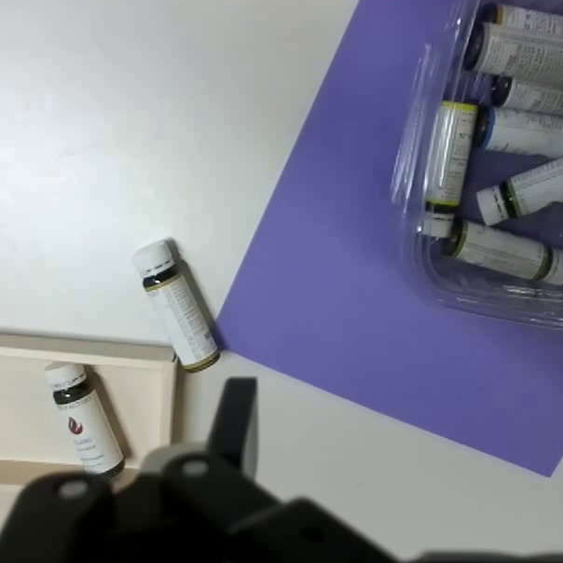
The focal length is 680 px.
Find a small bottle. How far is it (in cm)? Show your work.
Location: (78, 404)
Endpoints: (62, 428), (103, 410)
Span in pixels = √((103 − 62)² + (428 − 410)²) = 45 px
True span ≈ 2.6 cm
Depth = focal length × true span ÷ span in pixels = 680 × 2.6 ÷ 45 = 39.3 cm
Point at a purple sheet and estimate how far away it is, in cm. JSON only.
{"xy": [488, 380], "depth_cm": 45.7}
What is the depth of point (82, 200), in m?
0.398
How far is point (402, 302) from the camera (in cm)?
43.5
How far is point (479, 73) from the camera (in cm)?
36.5
